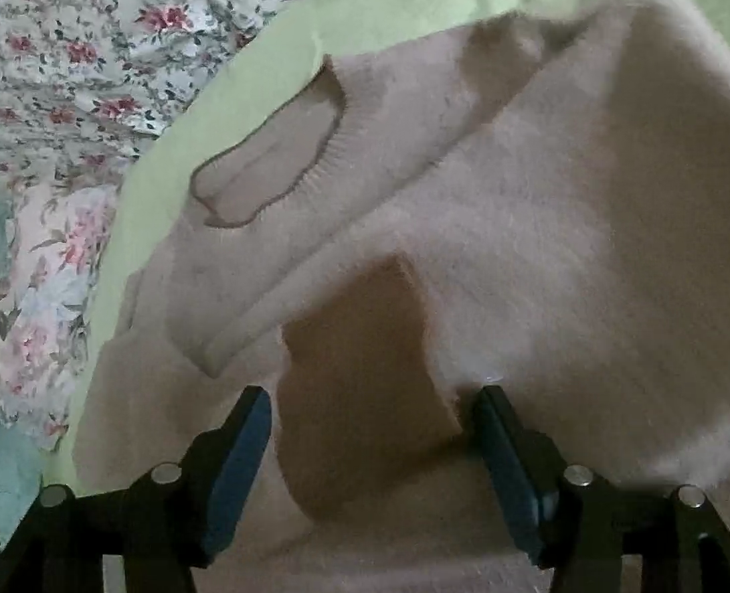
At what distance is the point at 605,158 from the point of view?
118 millimetres

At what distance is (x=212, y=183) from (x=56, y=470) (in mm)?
510

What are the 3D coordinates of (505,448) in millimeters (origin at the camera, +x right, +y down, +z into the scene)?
(33, 36, 89)

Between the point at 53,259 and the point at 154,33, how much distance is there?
0.357 meters

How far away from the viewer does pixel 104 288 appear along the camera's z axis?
0.472 meters

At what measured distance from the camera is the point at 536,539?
6.5 centimetres

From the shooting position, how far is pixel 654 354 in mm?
94

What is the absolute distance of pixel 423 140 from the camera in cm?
18.3

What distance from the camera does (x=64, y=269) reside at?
491 mm

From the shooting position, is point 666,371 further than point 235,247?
No

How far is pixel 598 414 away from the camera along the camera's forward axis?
99 mm

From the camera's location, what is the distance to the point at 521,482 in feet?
0.251

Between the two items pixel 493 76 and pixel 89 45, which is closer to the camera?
pixel 493 76

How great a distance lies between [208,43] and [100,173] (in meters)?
0.302

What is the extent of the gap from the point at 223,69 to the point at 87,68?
18.3 centimetres

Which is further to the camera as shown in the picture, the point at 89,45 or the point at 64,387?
the point at 64,387

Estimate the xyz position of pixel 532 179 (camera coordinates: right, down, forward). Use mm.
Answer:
(60, -42, 136)

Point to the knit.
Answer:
(362, 382)

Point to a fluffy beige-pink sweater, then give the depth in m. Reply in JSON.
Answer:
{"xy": [608, 221], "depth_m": 0.114}
